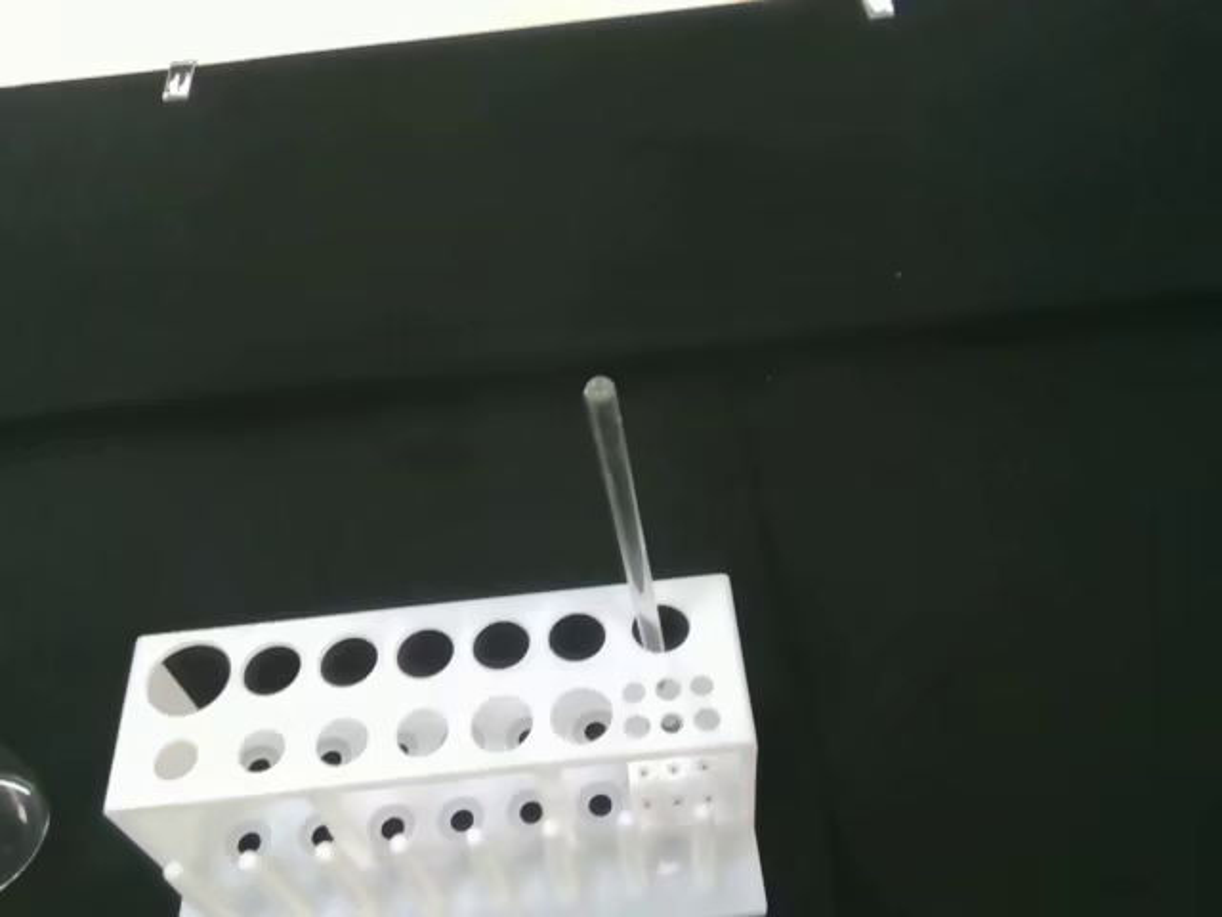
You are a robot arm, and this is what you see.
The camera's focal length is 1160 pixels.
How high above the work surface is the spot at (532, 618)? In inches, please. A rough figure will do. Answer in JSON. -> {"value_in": 3}
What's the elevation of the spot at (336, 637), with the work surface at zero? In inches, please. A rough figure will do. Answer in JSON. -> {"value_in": 3}
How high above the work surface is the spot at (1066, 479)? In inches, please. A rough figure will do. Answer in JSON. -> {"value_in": 0}
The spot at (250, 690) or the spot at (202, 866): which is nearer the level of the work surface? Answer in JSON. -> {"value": "spot at (202, 866)"}
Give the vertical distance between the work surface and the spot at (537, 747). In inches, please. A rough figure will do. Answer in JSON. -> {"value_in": 3}
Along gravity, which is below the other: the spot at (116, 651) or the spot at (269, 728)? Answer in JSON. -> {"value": "spot at (116, 651)"}
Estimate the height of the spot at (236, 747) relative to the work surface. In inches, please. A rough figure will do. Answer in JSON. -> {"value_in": 3}
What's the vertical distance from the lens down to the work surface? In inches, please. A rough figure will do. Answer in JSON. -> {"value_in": 18}
